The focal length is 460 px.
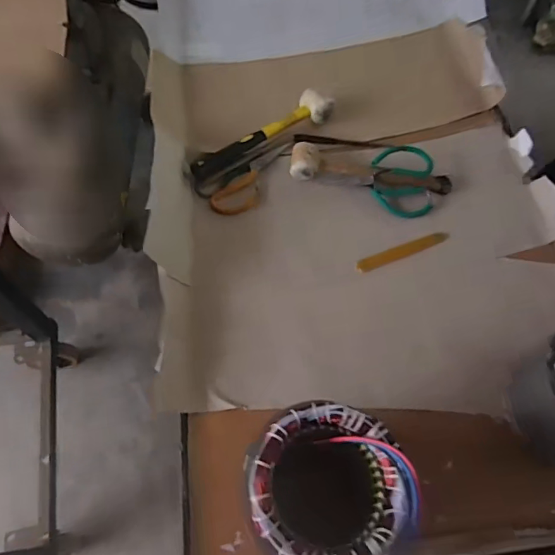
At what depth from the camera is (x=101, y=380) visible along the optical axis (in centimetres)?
142.2

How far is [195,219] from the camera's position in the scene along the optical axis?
715 mm

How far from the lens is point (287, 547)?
383 mm

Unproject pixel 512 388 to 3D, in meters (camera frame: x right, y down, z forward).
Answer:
(0.272, 0.128, 0.535)

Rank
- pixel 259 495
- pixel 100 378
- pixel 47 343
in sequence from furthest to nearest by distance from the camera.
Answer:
pixel 100 378 > pixel 47 343 > pixel 259 495

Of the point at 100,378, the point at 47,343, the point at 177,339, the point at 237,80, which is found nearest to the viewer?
the point at 177,339

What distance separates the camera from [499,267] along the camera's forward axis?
26.57 inches

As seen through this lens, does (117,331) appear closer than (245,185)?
No

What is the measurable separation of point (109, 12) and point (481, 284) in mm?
1618

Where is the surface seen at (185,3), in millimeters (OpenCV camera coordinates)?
(-190, -567, 959)

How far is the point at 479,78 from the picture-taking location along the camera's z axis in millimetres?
862

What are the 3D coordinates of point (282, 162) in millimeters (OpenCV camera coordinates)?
(8, -192, 777)

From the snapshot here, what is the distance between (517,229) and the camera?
0.716m

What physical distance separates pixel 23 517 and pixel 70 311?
627 millimetres

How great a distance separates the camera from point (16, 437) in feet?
4.886

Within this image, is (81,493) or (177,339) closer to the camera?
(177,339)

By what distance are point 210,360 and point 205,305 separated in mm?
79

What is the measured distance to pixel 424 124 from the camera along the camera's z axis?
83.3 centimetres

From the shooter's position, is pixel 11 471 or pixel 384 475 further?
pixel 11 471

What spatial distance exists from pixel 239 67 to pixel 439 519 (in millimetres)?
762

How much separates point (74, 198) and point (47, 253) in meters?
0.181

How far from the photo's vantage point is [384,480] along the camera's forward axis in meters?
0.429

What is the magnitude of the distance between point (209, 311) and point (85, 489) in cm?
92.2
